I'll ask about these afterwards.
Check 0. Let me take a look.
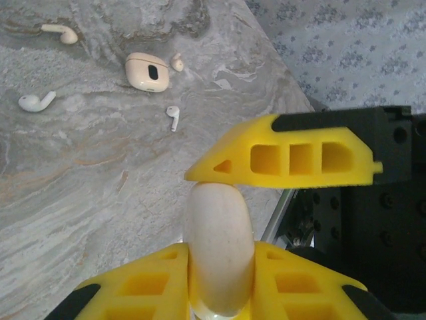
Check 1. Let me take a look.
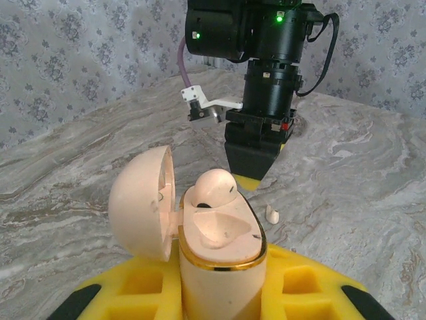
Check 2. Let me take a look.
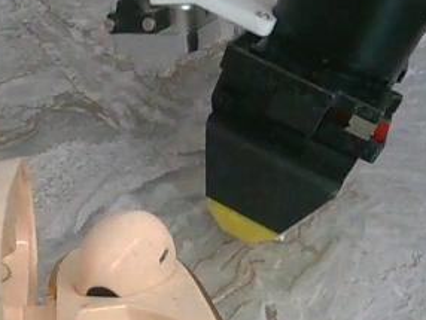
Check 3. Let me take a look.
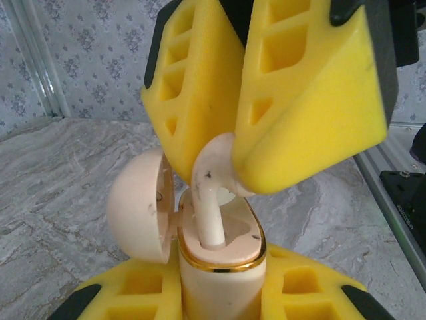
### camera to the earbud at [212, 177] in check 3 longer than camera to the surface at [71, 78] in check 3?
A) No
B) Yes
A

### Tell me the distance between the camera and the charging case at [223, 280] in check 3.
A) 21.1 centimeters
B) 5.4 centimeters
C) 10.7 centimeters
B

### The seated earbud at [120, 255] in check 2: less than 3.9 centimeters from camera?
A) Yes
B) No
B

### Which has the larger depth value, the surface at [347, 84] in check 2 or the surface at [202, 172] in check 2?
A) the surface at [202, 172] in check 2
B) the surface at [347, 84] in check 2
A

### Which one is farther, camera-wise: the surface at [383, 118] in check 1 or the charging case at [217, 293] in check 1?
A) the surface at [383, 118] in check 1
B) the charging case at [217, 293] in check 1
A

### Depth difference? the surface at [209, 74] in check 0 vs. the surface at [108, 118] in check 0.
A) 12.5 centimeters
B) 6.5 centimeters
A

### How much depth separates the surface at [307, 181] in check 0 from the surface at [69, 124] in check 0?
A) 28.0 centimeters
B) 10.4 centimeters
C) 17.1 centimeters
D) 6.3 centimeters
C

